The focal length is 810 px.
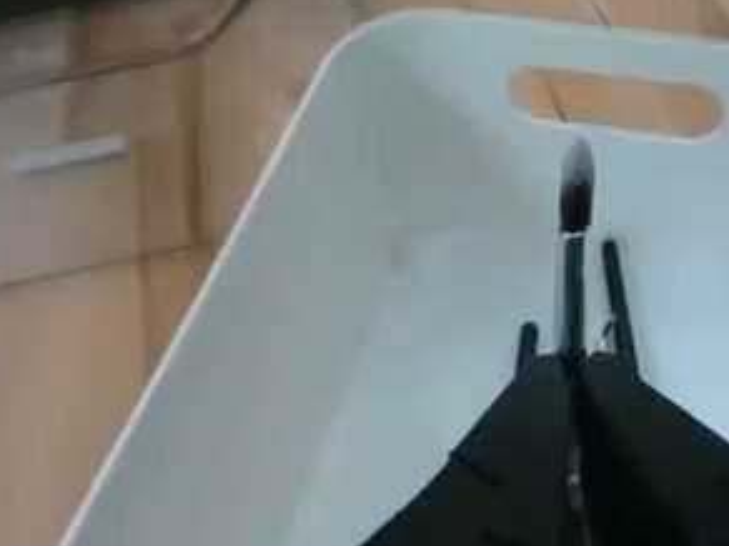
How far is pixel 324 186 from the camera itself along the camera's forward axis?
219 mm

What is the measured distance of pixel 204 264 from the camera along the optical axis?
0.935 ft

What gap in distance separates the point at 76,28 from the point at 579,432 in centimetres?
34.9

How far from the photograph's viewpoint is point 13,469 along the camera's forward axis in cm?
25.3

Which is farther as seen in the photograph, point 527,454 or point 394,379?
point 394,379

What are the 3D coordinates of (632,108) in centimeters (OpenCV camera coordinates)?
(10.0, -6.1, 29.0)

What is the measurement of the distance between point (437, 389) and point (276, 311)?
59 millimetres

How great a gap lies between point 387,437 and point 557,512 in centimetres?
17.0

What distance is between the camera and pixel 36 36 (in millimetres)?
378

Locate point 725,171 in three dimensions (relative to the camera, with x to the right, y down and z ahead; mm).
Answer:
(102, -29, 217)

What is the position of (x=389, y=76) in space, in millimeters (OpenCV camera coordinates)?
(7, -53, 221)

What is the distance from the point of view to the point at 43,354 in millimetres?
275

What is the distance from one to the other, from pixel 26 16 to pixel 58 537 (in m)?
0.245

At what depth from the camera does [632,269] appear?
24.7cm

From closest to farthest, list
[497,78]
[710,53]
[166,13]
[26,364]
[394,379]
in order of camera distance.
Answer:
[710,53] < [497,78] < [394,379] < [26,364] < [166,13]

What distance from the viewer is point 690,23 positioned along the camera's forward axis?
317mm

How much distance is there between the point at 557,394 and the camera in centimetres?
8.9

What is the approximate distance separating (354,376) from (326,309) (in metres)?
0.025

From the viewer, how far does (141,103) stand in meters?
0.339

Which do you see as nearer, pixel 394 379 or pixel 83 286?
pixel 394 379

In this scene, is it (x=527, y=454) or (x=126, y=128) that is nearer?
(x=527, y=454)

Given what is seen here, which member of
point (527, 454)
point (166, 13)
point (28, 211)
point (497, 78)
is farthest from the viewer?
point (166, 13)

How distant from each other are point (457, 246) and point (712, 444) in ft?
0.627
